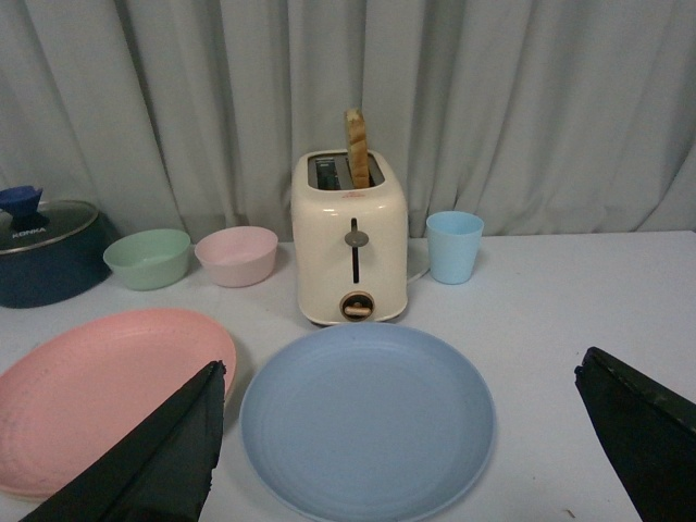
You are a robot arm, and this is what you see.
the depth at the point at (42, 216), in millimetres?
Answer:
606
Give me the depth of the point at (270, 102). I need it in millimetres.
Answer:
575
If I drew a straight line from the point at (293, 474) to the point at (270, 102), how long would it be, in millimetres?
Answer:
451
